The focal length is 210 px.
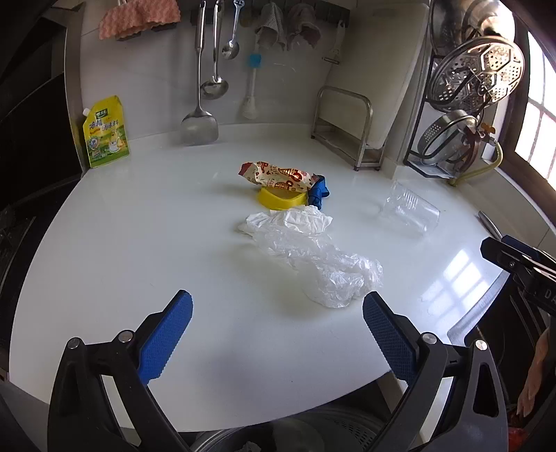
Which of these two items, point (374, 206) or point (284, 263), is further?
point (374, 206)

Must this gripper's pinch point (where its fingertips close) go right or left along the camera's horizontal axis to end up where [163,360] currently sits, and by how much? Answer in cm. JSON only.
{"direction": "left", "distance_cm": 4.8}

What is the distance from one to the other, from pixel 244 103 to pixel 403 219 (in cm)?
46.6

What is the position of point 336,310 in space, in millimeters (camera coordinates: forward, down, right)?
(200, 78, 59)

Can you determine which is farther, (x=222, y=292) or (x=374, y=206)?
(x=374, y=206)

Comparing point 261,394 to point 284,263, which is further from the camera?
point 284,263

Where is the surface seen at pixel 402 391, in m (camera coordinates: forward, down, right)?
(0.132, 0.149, 0.117)

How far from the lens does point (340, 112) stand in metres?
0.45

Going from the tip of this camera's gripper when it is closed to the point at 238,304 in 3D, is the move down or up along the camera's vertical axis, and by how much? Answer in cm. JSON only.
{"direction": "down", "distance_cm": 3.5}

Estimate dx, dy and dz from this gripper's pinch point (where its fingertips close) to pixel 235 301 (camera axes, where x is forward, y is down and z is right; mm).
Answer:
(68, 32, -41)

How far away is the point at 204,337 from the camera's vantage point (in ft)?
0.55

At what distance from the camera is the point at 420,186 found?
446 millimetres

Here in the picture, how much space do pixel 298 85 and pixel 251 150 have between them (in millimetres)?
236

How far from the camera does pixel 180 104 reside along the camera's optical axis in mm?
432

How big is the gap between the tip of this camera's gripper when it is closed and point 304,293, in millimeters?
90

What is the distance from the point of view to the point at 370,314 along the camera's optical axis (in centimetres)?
9.9

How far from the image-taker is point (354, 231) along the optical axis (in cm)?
29.3

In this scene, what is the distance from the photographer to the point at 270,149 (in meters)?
0.49

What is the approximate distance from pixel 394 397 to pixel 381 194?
1.158ft

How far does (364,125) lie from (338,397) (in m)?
0.46

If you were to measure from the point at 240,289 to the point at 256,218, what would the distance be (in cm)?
9.7

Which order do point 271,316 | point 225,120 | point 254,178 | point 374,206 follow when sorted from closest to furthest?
point 271,316 < point 254,178 < point 374,206 < point 225,120

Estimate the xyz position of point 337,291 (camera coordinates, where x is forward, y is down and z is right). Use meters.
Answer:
(0.181, 0.052, 0.053)

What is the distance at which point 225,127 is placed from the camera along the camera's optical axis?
50.8cm

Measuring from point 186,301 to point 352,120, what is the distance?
484mm

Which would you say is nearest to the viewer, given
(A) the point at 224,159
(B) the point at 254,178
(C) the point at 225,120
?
(B) the point at 254,178

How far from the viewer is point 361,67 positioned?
361 millimetres
